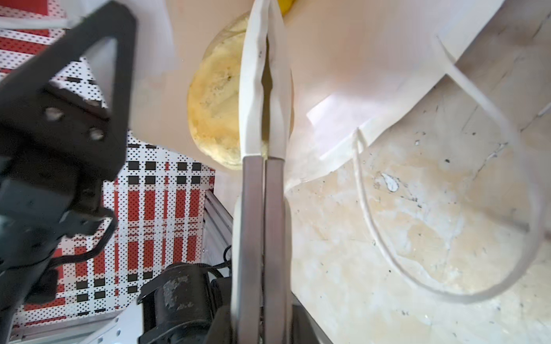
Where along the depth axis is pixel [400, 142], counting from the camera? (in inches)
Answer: 7.8 inches
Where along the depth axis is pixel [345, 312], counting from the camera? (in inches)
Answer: 9.5 inches
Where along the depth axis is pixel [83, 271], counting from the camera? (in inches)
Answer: 21.3 inches
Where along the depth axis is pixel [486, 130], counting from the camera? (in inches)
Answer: 6.1 inches
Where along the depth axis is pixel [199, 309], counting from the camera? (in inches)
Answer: 11.0 inches
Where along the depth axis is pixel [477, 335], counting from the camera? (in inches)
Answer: 6.2 inches
